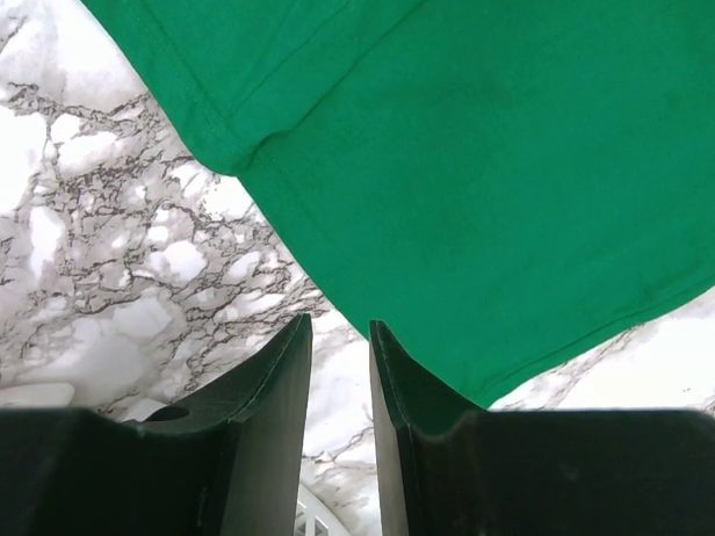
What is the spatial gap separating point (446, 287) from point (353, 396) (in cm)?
8.8

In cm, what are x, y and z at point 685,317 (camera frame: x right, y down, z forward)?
(17.9, 2.7, 24.6)

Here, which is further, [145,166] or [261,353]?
[145,166]

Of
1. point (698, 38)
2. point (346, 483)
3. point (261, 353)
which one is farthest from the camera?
point (346, 483)

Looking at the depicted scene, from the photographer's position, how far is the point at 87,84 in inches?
8.09

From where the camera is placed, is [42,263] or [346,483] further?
[346,483]

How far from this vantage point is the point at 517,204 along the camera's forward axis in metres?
0.22

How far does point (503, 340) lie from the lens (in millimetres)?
251

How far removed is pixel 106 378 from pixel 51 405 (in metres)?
0.03

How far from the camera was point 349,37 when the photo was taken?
0.627ft

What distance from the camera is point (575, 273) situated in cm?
23.4

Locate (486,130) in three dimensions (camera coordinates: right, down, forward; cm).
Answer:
(5.9, -6.3, 20.9)

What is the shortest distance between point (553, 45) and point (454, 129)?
5.3cm

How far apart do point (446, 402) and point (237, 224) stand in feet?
0.57

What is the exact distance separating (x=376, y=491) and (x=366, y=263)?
164mm

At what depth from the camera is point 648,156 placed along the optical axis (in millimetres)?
212

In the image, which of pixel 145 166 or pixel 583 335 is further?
pixel 583 335

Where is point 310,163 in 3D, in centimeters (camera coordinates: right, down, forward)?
(-2.2, -5.0, 21.5)

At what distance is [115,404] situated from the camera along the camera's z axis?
0.28m

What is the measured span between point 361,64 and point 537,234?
11.8cm

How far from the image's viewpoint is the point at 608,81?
0.658 ft

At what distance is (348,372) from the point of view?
264 millimetres

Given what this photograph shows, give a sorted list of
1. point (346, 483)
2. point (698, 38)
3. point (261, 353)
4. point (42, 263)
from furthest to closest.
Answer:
point (346, 483)
point (42, 263)
point (698, 38)
point (261, 353)
